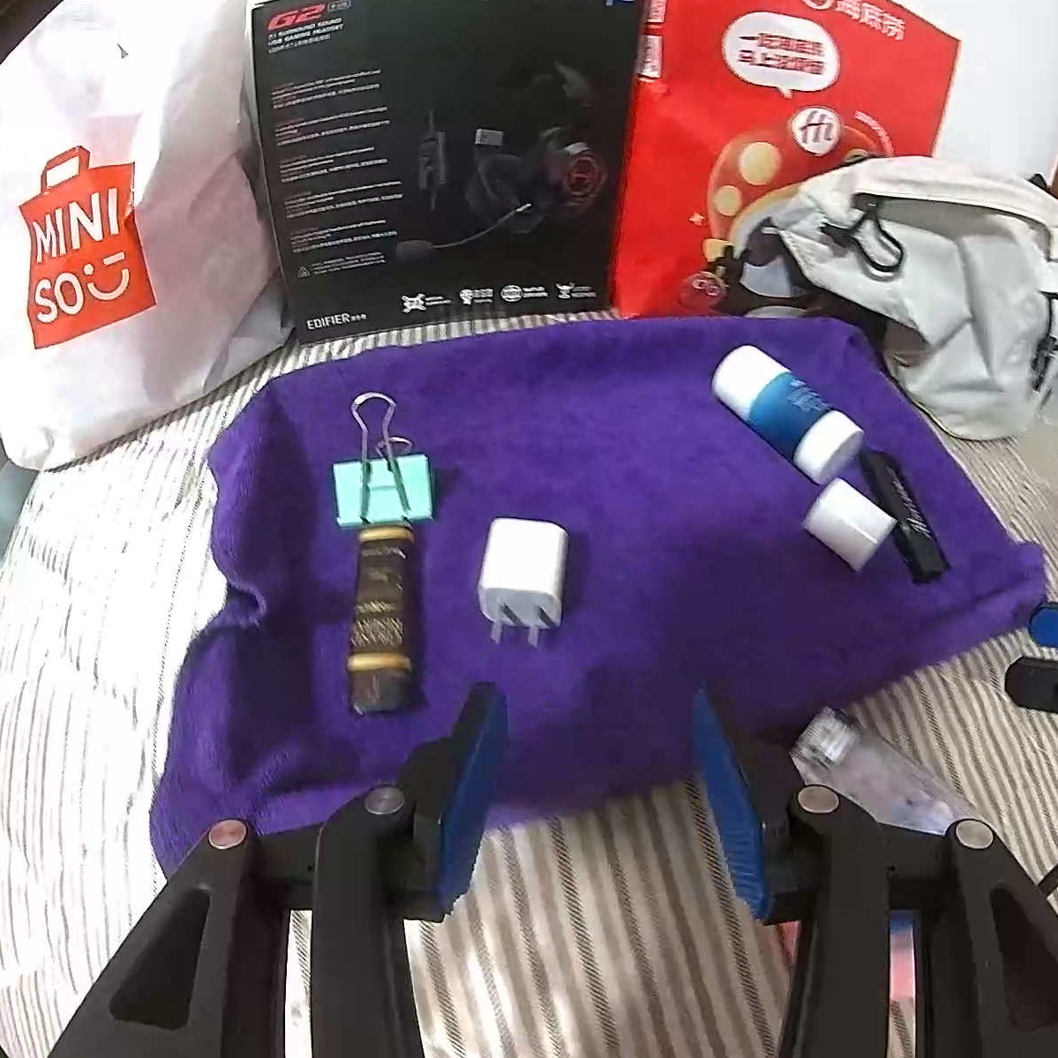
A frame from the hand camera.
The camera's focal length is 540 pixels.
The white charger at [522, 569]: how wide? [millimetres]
28 millimetres.
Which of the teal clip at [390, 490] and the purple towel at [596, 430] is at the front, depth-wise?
The teal clip.
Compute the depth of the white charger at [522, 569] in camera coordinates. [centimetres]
18.3 centimetres.
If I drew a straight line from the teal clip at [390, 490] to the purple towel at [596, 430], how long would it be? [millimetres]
104 millimetres.
